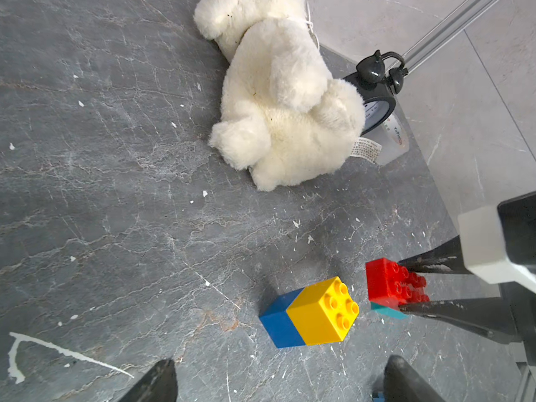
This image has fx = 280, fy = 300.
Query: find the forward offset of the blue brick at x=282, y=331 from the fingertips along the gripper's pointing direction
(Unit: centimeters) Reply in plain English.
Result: 11 cm from the fingertips.
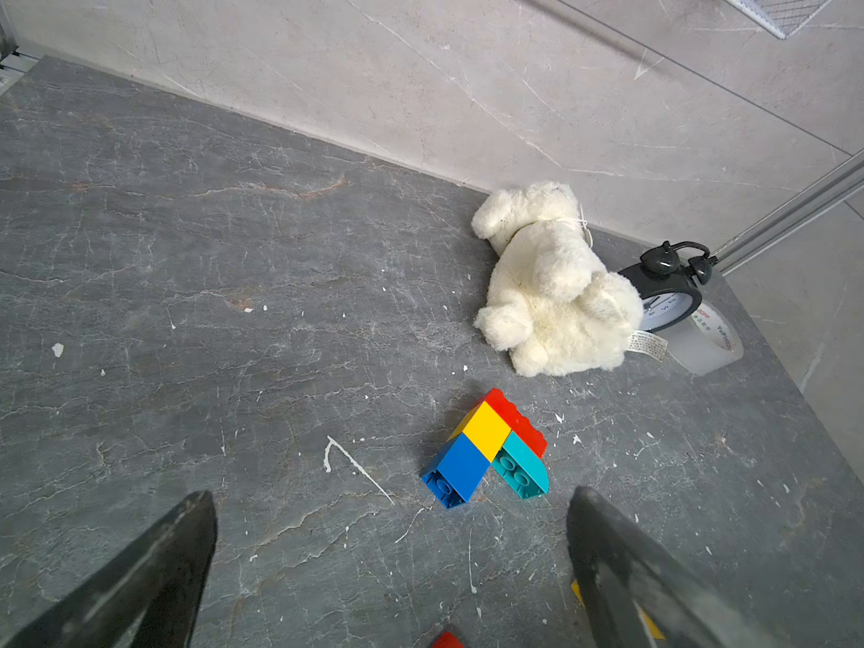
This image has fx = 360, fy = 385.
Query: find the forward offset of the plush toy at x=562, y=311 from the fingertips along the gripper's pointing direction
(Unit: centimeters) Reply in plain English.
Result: 26 cm from the fingertips.
